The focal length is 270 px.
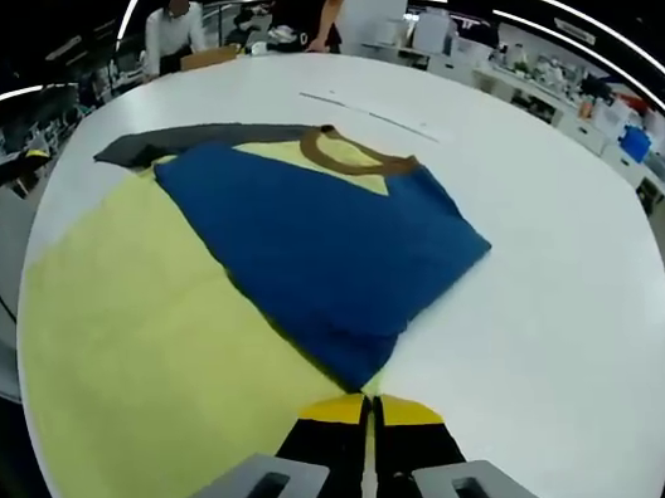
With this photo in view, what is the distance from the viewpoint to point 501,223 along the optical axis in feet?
0.693

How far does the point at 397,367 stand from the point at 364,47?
9.528ft

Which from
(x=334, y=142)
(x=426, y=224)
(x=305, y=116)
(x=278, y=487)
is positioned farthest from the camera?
(x=305, y=116)

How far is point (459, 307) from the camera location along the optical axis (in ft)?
0.498

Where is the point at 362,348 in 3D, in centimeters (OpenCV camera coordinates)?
(1.5, 5.2, 13.0)

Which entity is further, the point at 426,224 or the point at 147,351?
the point at 426,224

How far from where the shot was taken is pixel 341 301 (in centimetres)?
14.9

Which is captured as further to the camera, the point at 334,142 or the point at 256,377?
the point at 334,142

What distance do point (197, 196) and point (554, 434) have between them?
32.5 centimetres

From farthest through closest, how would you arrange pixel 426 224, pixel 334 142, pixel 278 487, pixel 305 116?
pixel 305 116
pixel 334 142
pixel 426 224
pixel 278 487

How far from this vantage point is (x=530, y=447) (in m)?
0.086

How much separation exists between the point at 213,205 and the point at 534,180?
385 millimetres

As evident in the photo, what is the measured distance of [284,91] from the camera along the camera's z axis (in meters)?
0.477

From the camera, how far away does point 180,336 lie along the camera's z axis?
136 mm

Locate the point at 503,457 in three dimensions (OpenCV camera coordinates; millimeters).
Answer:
(86, 109, 86)

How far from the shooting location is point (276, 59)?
89.1 centimetres

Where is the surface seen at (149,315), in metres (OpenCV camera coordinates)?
(-0.124, 0.040, 0.144)

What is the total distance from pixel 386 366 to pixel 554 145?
64.6 centimetres

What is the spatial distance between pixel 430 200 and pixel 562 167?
0.368 m

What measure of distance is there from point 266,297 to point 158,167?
230 millimetres

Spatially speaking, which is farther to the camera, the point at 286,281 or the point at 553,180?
the point at 553,180

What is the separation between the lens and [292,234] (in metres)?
0.184

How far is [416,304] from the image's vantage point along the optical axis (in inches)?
5.83
